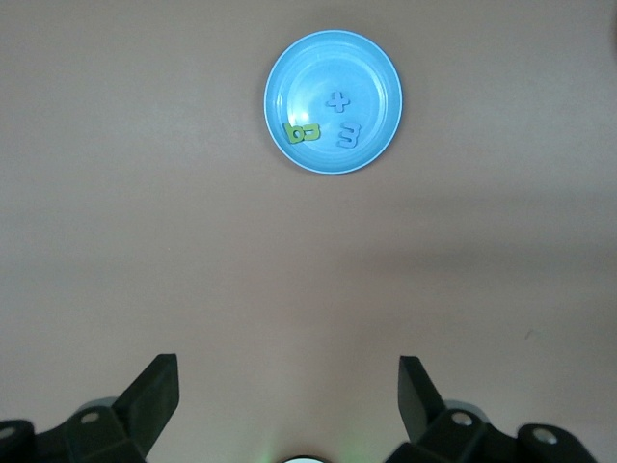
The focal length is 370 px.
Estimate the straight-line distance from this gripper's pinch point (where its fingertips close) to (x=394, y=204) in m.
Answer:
0.459

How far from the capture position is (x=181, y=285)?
0.625 m

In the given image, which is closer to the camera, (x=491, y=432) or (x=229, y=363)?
(x=491, y=432)

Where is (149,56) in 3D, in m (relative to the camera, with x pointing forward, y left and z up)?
(0.554, 0.242, 0.268)

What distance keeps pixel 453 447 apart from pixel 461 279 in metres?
0.556

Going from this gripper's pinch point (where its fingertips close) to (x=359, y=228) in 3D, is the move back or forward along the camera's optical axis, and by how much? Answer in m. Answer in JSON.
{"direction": "forward", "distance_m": 0.432}

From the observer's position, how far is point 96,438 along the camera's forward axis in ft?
0.320

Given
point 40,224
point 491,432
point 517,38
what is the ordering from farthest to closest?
point 40,224, point 517,38, point 491,432

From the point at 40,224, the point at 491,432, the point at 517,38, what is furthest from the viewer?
the point at 40,224

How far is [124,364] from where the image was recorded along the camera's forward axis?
0.658 metres

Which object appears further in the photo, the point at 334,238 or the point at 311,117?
the point at 334,238

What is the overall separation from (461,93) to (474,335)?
389 mm

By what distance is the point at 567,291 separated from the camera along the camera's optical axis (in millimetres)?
606

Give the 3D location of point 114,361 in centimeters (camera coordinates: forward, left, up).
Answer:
(65.7, 35.0, -22.3)

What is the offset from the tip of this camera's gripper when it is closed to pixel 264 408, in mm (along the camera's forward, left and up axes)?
(502, 74, -247)

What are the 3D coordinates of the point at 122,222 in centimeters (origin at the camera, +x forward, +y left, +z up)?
(60.7, 30.8, 2.2)

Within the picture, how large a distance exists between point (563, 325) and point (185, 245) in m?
0.640

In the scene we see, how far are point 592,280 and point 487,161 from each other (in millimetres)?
265

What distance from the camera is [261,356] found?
2.118 feet

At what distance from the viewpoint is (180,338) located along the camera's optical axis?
2.113ft

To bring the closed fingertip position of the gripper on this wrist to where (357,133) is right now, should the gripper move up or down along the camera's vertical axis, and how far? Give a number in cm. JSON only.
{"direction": "up", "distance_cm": 21.6}

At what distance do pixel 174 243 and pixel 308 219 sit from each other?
0.222 metres

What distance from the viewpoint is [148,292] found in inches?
24.79

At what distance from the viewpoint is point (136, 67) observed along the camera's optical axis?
0.558m

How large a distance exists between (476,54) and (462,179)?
181 millimetres

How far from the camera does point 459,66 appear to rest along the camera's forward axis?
543 mm

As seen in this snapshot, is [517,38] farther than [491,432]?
Yes
